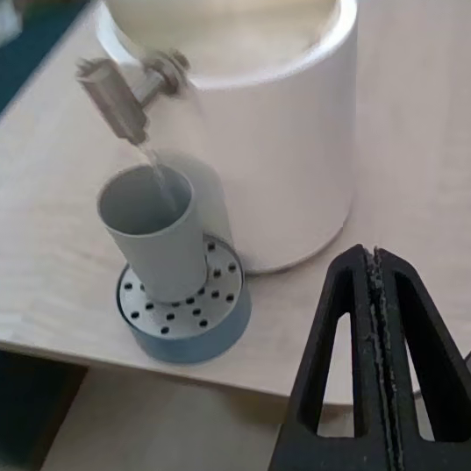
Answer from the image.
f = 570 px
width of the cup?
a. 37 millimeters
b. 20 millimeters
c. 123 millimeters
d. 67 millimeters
d.
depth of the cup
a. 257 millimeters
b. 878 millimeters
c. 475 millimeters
c.
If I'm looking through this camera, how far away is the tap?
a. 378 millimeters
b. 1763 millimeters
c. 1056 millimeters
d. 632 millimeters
a.
